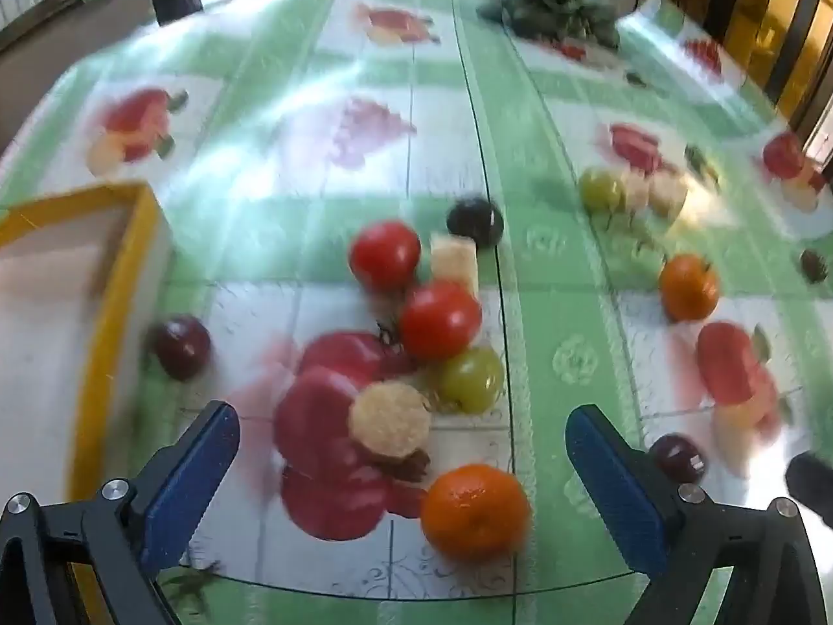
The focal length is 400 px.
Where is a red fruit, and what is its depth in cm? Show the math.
Pixel: (440, 319)
Edges: (399, 320), (481, 320)
Size in pixels = 481 - 399 = 82 px
Actual size ~ 3.3 cm
Depth = focal length * actual size / size in pixels = 400 * 3.3 / 82 = 16.1 cm
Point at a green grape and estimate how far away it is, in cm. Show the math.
Pixel: (469, 384)
Edges: (439, 399), (503, 367)
Size in pixels = sqrt((503 - 439)**2 + (399 - 367)**2) = 72 px
Actual size ~ 2.7 cm
Depth = focal length * actual size / size in pixels = 400 * 2.7 / 72 = 15.0 cm
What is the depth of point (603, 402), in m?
0.16
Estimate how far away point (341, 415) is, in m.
0.15
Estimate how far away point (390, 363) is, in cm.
16.8
